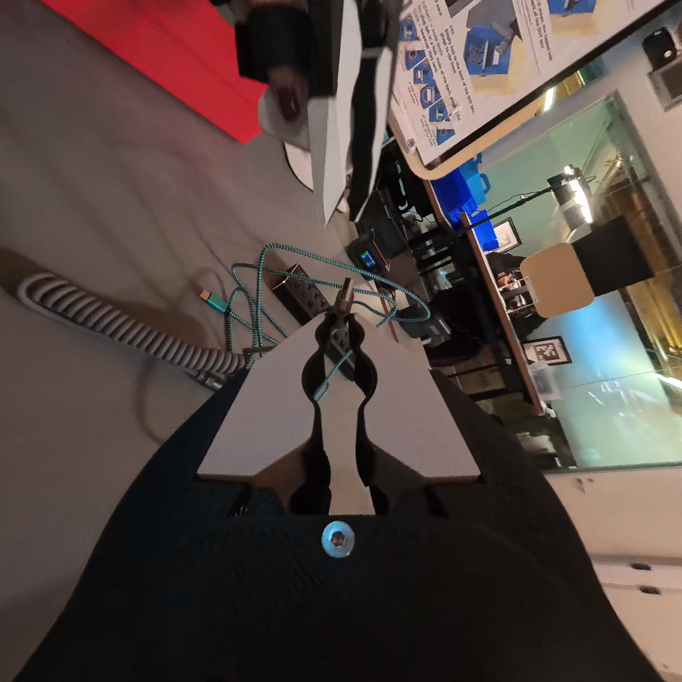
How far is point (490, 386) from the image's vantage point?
12.508 feet

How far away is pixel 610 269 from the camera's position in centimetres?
128.0

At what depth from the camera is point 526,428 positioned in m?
4.110

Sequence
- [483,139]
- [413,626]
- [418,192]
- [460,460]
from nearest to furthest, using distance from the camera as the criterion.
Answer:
[413,626], [460,460], [483,139], [418,192]

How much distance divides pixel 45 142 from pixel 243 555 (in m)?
0.287

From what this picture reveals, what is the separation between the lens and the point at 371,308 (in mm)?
529

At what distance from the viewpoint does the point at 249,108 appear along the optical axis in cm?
32.7

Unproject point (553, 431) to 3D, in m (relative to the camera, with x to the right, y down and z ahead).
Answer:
(2.548, 1.088, 3.430)

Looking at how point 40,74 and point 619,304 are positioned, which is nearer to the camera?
point 40,74

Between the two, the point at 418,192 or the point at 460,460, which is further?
the point at 418,192

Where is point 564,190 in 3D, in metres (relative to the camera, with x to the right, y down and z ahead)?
(1.080, -0.725, 1.382)

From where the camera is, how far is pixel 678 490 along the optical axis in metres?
2.849

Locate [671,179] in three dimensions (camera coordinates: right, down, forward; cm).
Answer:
(310.3, -151.4, 268.9)

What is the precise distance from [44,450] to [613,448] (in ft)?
14.695

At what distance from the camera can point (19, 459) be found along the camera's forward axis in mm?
140

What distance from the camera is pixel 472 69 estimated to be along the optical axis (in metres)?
0.437

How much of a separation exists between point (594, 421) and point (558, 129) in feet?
10.821

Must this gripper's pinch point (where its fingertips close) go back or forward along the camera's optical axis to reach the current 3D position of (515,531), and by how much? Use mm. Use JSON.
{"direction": "back", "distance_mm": 99}

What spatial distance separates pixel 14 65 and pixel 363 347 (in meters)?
0.307

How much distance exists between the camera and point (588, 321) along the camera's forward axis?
318.9 centimetres

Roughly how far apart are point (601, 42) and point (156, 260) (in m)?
0.671

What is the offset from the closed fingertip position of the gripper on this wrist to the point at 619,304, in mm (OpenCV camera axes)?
(2967, -370, 2893)

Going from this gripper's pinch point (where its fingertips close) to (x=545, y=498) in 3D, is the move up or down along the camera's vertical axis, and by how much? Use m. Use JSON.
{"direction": "down", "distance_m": 0.047}

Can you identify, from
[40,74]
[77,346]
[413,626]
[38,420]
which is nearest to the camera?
[413,626]

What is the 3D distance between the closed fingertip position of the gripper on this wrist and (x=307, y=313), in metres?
0.189

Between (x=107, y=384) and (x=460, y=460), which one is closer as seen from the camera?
(x=460, y=460)

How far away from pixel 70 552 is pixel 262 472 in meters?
0.161
